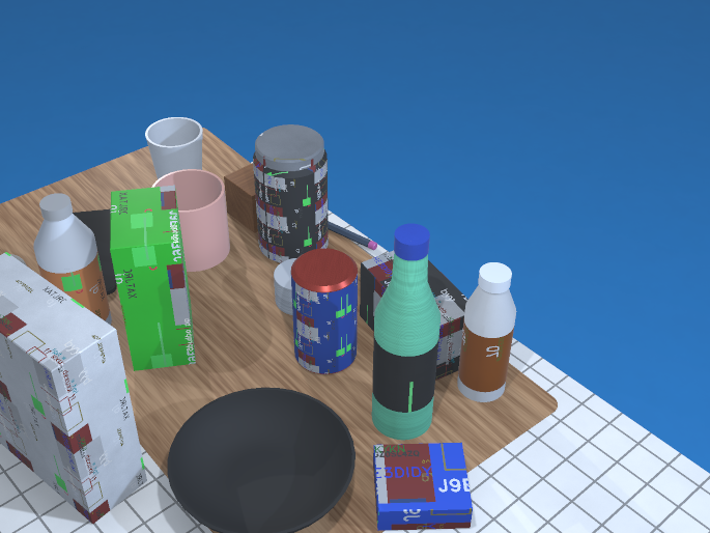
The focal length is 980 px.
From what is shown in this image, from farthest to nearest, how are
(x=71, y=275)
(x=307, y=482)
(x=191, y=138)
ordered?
(x=191, y=138) > (x=71, y=275) > (x=307, y=482)

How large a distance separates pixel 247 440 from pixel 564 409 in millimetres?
318

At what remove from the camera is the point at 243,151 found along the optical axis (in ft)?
8.99

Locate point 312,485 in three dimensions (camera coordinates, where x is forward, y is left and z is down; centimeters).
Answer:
(90.3, 3.9, 20.3)

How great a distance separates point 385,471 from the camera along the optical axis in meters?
0.89

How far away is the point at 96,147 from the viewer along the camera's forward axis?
2.75 m

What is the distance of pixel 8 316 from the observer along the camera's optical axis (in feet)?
2.60

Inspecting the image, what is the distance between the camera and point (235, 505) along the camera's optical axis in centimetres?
88.6

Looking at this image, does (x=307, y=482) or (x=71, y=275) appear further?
(x=71, y=275)

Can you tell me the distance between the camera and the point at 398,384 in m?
0.90

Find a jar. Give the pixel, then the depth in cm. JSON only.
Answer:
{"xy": [290, 191], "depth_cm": 107.7}

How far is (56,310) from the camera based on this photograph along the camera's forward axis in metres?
0.80

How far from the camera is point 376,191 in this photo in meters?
2.60

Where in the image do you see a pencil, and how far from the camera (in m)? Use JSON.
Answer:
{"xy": [352, 235], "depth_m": 1.182}

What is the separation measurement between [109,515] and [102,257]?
0.36 meters

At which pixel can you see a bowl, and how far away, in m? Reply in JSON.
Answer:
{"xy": [261, 463], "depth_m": 0.923}

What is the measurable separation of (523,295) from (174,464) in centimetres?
151.3

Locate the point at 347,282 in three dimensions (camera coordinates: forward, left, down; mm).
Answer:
(946, 7, 16)

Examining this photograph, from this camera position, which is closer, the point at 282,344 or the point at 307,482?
the point at 307,482

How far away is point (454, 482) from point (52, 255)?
0.45m

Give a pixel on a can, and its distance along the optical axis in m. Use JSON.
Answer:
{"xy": [324, 310], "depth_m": 0.954}
